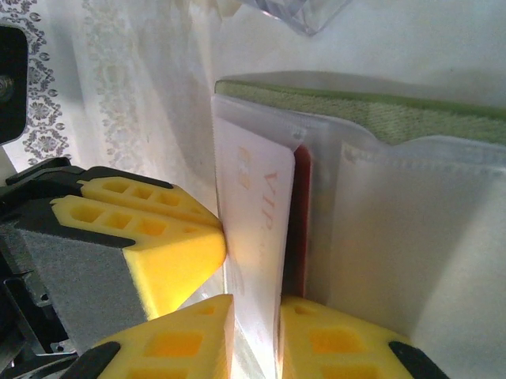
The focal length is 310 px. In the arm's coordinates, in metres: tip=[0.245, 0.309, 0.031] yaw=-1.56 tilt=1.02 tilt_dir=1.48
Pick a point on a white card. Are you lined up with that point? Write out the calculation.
White card: pixel (253, 213)
Going straight down, the gripper lands at: (268, 304)
Gap right in the picture: about -0.011 m
Gap up in the picture: about 0.026 m
Picture right, in the arm's axes = (cos(yaw), sin(yaw)) = (cos(-1.56), sin(-1.56)) = (0.011, -1.000)
Picture up, in the arm's axes = (-sin(yaw), cos(yaw)) = (1.000, 0.011)
Move = gap right * picture right + gap up * picture up = -0.011 * (0.011, -1.000) + 0.026 * (1.000, 0.011) = (0.026, 0.011) m
Goal = tip + move = (0.245, 0.309) + (0.026, 0.011) = (0.271, 0.320) m
Length of the move = sqrt(0.026^2 + 0.011^2) = 0.028 m
Lined up (within 0.02 m)? 0.028 >= 0.02, so no
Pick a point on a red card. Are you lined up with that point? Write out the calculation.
Red card: pixel (301, 213)
Going straight down, the gripper lands at: (268, 304)
Gap right in the picture: about 0.001 m
Gap up in the picture: about 0.029 m
Picture right, in the arm's axes = (cos(yaw), sin(yaw)) = (cos(-1.56), sin(-1.56)) = (0.011, -1.000)
Picture up, in the arm's axes = (-sin(yaw), cos(yaw)) = (1.000, 0.011)
Move = gap right * picture right + gap up * picture up = 0.001 * (0.011, -1.000) + 0.029 * (1.000, 0.011) = (0.029, -0.001) m
Goal = tip + move = (0.245, 0.309) + (0.029, -0.001) = (0.274, 0.308) m
Length of the move = sqrt(0.029^2 + (-0.001)^2) = 0.029 m
Lined up (within 0.02 m)? 0.029 >= 0.02, so no
